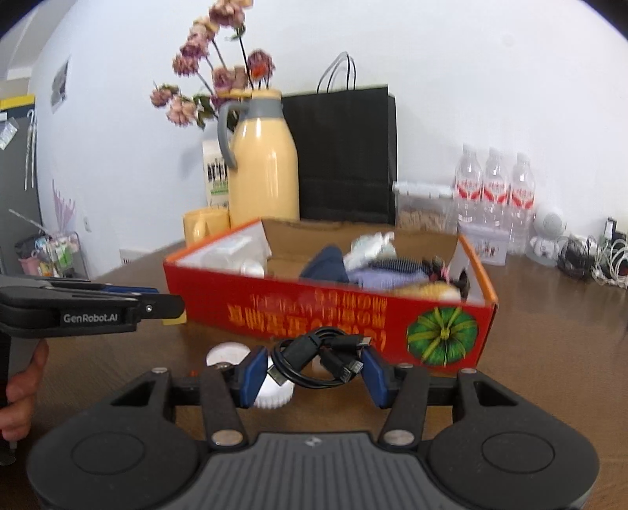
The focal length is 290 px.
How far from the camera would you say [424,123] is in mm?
556

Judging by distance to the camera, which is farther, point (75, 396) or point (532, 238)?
point (532, 238)

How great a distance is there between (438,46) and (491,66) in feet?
0.433

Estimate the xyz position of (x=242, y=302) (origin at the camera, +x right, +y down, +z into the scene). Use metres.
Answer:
(-0.068, 0.018, 0.271)

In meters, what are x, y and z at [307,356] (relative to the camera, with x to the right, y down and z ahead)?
(-0.004, 0.036, 0.143)

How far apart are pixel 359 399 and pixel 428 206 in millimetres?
415

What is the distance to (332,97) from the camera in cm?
52.1

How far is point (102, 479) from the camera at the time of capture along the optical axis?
34mm

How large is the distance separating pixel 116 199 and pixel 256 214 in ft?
3.353

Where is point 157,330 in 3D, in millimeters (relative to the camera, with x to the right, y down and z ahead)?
(-179, 53, 296)

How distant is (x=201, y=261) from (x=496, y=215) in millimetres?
567

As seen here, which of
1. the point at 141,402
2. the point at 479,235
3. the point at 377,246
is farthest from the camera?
the point at 479,235

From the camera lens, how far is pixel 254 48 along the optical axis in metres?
0.616

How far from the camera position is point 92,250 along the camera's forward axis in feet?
4.448

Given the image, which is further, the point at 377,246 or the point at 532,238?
the point at 532,238

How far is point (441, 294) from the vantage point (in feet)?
0.831

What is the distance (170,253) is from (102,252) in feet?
3.762

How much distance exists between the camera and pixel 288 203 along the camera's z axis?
539 millimetres

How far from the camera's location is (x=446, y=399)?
87 millimetres

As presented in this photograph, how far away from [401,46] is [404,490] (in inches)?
30.10

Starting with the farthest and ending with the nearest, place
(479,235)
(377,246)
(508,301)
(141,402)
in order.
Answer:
(479,235) → (508,301) → (377,246) → (141,402)

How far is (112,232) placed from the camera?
1.185 m

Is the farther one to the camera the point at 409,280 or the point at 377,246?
the point at 377,246
